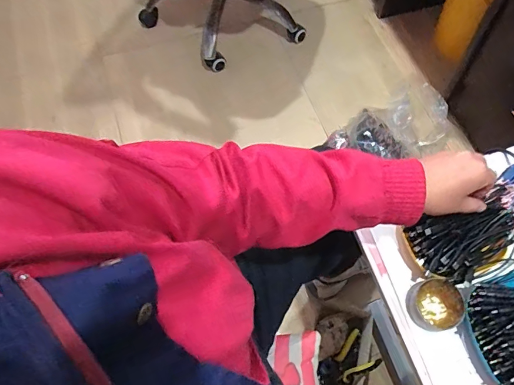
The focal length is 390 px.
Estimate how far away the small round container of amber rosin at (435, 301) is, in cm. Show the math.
Edge pixels: (405, 305), (465, 305)
Real span ≈ 7.6 cm
Span in pixels = 465 − 405 = 60 px
Depth = focal length × real span ÷ span in pixels = 390 × 7.6 ÷ 60 = 49.4 cm
